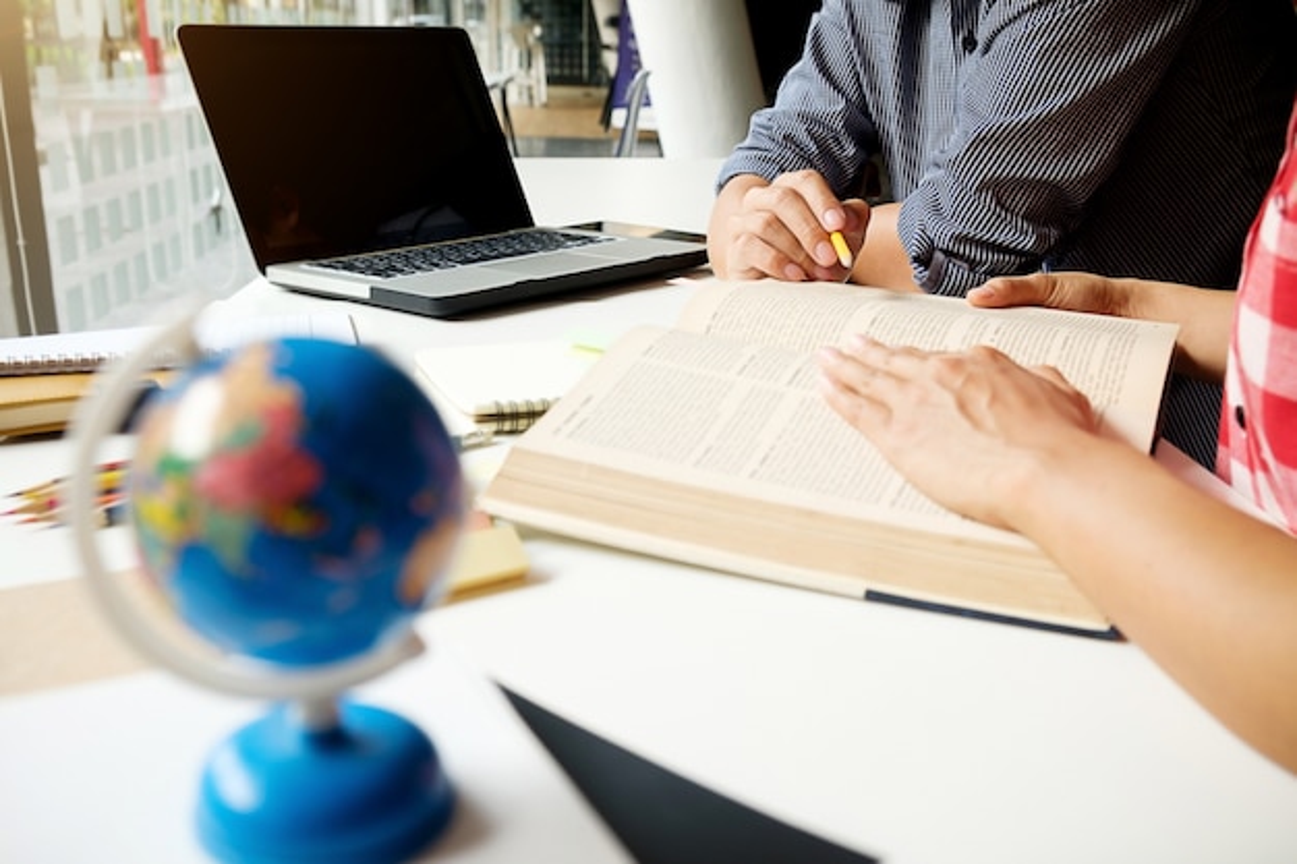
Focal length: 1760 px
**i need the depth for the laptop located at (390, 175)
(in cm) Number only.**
138.1

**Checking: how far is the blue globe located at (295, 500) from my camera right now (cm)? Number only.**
58.7

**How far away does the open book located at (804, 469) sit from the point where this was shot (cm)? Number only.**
85.7

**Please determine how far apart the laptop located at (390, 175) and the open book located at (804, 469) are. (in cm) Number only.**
63.3

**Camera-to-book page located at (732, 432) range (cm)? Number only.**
88.2

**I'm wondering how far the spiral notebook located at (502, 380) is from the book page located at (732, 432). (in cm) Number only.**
19.3

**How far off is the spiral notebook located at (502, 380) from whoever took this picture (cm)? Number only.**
102.4

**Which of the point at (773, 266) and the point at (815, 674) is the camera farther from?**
point at (773, 266)

